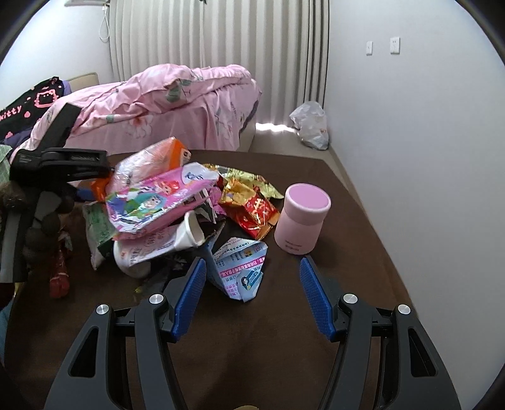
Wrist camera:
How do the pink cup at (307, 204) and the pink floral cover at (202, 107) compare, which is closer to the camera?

The closer one is the pink cup.

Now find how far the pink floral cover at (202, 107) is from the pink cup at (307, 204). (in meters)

My estimate is 0.415 meters.

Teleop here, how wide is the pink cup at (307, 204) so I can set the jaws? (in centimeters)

The pink cup at (307, 204): about 4.5 centimeters.

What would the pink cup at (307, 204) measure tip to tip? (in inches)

Somewhere around 3.1 inches.

